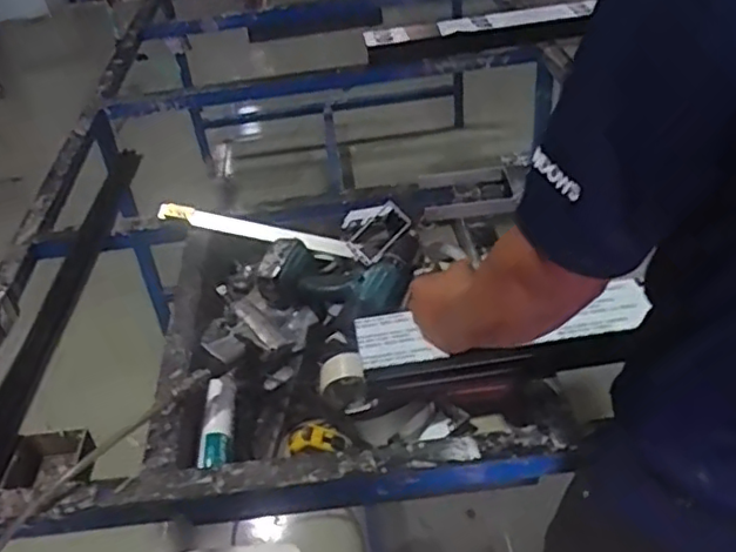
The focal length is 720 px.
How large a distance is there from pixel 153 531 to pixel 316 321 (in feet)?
1.75

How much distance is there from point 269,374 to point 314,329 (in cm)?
12.6

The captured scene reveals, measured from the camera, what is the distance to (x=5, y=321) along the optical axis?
1086mm

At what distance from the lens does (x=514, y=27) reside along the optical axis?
189.3cm

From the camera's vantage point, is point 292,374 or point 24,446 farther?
point 292,374

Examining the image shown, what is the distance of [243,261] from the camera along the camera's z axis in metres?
1.30

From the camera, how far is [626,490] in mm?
695

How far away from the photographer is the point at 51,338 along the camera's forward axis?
1.05 metres

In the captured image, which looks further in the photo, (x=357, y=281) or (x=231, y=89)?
(x=231, y=89)

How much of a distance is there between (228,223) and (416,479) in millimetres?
639

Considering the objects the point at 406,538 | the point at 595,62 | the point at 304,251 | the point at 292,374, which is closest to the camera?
the point at 595,62

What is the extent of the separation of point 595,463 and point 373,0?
83.27 inches

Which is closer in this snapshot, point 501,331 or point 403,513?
point 501,331

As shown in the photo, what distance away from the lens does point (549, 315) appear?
0.63 metres

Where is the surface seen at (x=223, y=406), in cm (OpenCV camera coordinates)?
(-20.7, 18.8, 102.6)

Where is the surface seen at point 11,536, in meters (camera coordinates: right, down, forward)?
(-0.422, 0.308, 0.839)

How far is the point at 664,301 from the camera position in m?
0.58

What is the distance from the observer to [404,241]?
123.4 centimetres

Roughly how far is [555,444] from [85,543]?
2.936 feet

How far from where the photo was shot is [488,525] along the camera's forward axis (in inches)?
64.72

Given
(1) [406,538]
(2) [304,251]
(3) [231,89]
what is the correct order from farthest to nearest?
1. (3) [231,89]
2. (1) [406,538]
3. (2) [304,251]

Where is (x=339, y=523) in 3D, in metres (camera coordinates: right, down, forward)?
(-0.067, 0.586, 1.708)

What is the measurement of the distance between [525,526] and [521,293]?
116.5cm
